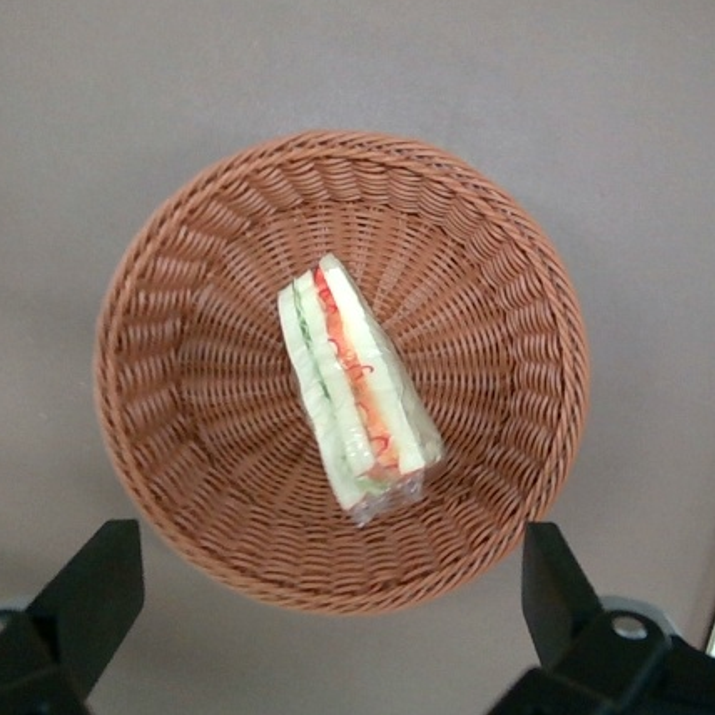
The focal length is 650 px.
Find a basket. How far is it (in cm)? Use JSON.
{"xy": [216, 468], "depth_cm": 43.4}
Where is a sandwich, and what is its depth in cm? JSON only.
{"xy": [358, 391], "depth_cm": 33.7}
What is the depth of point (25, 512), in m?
0.45
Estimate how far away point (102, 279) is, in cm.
42.8
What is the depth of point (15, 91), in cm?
41.2
